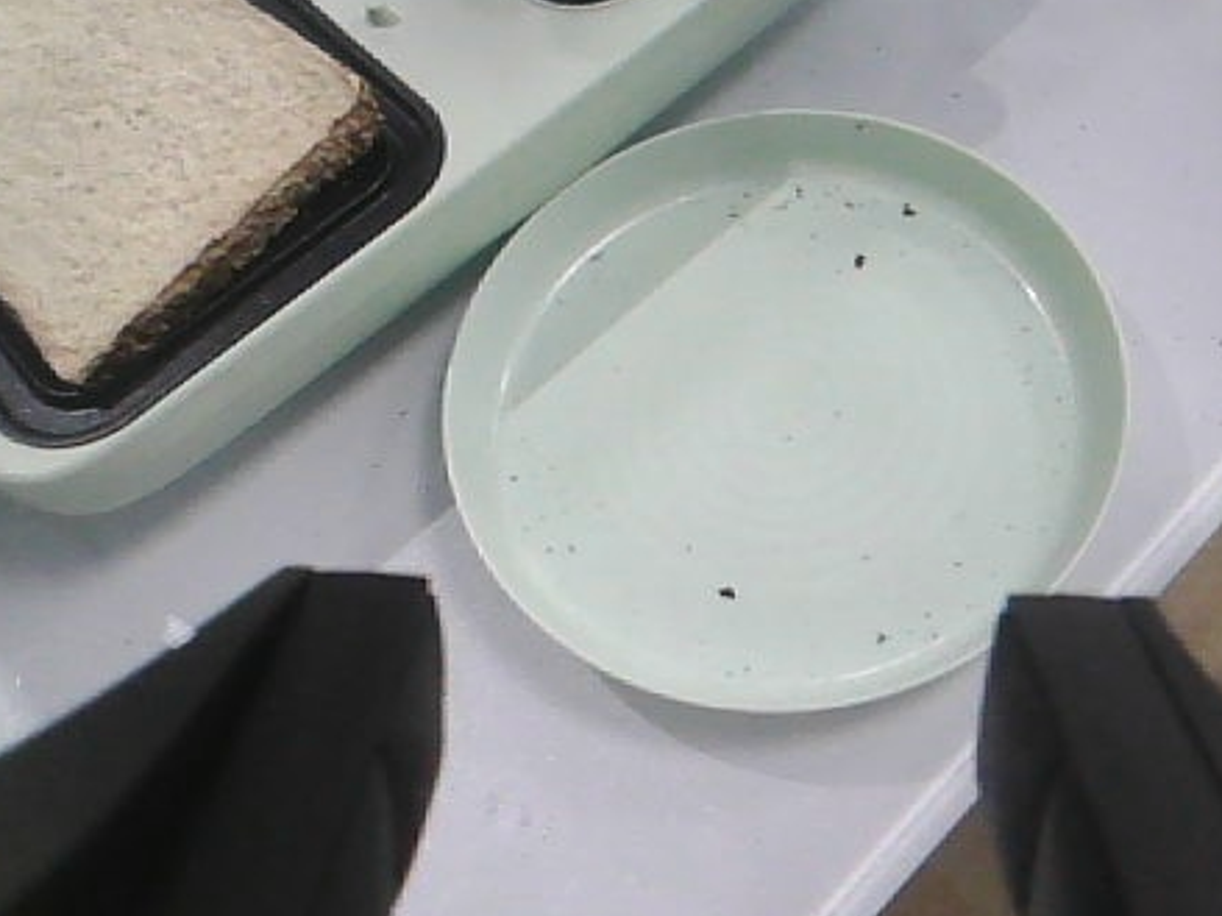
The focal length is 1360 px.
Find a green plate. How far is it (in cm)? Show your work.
Position in the image: (786, 391)
Edge pixels: (445, 440), (1122, 384)
Size in pixels = √((1122 - 445)² + (440 - 384)²) = 679 px
True size ≈ 18.3 cm
Distance = focal length · true size / size in pixels = 1360 · 18.3 / 679 = 36.7 cm
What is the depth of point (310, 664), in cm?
9.9
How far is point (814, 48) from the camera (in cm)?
45.5
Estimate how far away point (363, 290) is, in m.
0.364
